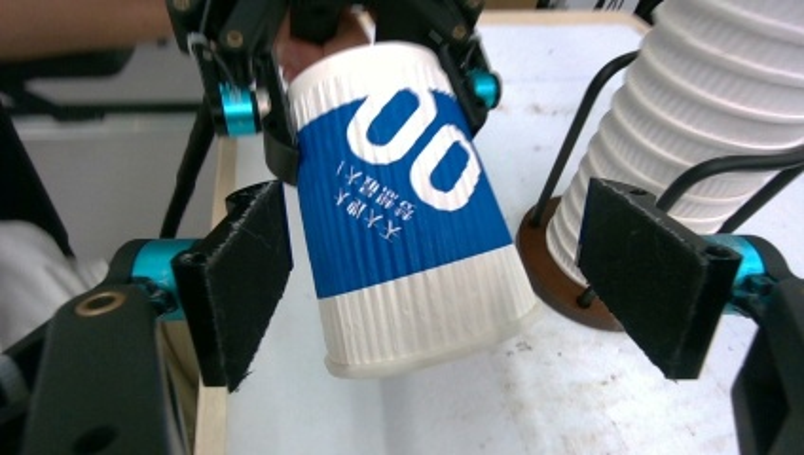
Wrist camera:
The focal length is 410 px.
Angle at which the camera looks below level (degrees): 49 degrees
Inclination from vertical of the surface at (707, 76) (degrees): 3 degrees
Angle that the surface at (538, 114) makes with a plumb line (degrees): 90 degrees
